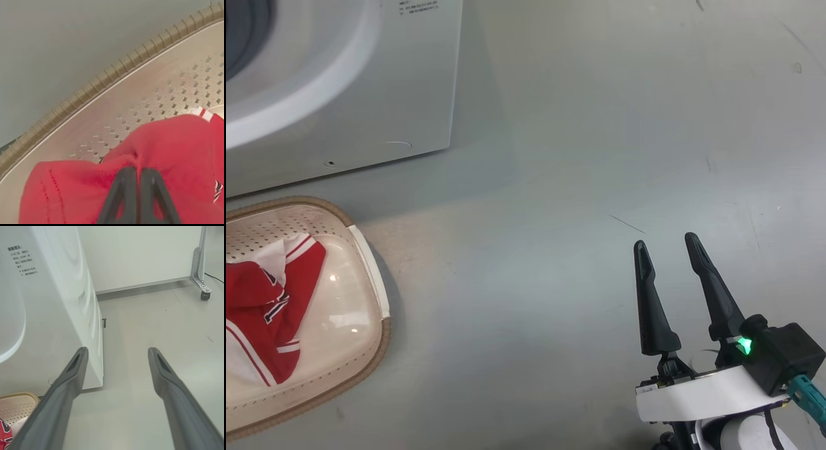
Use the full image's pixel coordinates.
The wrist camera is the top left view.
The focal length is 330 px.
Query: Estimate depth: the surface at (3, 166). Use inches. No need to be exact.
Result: The distance from the camera to the surface at (3, 166) is 9 inches.
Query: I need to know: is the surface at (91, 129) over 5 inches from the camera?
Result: Yes.
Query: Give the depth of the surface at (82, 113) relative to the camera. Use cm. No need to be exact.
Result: The depth of the surface at (82, 113) is 23 centimetres.
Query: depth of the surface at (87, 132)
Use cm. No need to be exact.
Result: From the lens, the surface at (87, 132) is about 25 centimetres away.
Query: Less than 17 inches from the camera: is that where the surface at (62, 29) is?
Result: Yes.
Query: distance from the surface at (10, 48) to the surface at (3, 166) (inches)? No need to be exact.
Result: The estimated distance from the surface at (3, 166) to the surface at (10, 48) is 3 inches.
